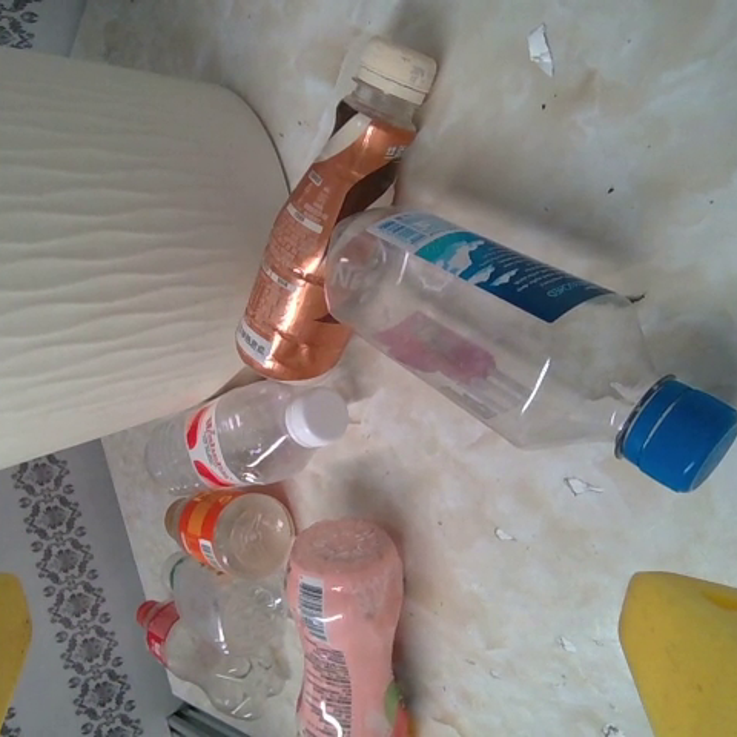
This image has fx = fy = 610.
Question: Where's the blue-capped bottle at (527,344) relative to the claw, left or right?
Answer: Right

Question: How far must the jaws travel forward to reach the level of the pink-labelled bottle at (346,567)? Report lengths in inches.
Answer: Around 6.4 inches

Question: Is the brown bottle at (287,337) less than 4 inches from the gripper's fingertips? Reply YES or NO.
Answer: NO

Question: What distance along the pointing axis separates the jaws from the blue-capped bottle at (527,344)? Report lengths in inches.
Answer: Around 4.3 inches

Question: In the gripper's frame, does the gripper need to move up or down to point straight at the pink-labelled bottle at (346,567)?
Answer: Down

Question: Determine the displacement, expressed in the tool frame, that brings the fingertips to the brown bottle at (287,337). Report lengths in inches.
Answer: Left: 0.6 inches, down: 1.6 inches, forward: 8.2 inches

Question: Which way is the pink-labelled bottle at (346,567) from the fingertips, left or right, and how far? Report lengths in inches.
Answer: Right: 0.5 inches

